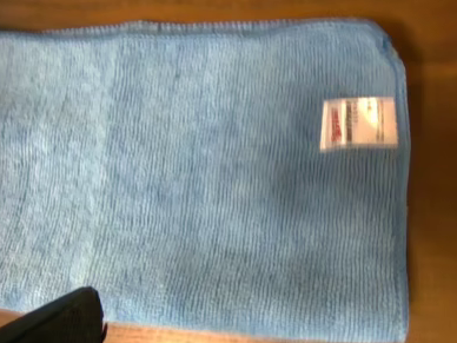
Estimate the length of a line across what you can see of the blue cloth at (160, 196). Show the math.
Real size ≈ 14.7 cm
Edge pixels: (160, 24), (160, 324)
Apparent size = 324 − 24 = 300 px
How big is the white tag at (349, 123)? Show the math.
Real size ≈ 3.1 cm
Edge pixels: (321, 125), (394, 121)
Apparent size = √((394 − 321)² + (125 − 121)²) = 73 px
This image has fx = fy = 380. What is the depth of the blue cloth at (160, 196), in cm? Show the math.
Depth = focal length × real size / apparent size = 380 × 14.7 / 300 = 18.6 cm
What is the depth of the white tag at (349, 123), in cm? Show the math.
Depth = focal length × real size / apparent size = 380 × 3.1 / 73 = 16.1 cm
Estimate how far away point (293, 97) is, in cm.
17.5
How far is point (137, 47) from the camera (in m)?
0.191
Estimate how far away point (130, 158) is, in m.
0.182
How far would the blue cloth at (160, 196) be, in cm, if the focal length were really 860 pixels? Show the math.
Depth = focal length × real size / apparent size = 860 × 14.7 / 300 = 42.1 cm
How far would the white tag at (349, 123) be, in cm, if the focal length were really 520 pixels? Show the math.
Depth = focal length × real size / apparent size = 520 × 3.1 / 73 = 22.1 cm
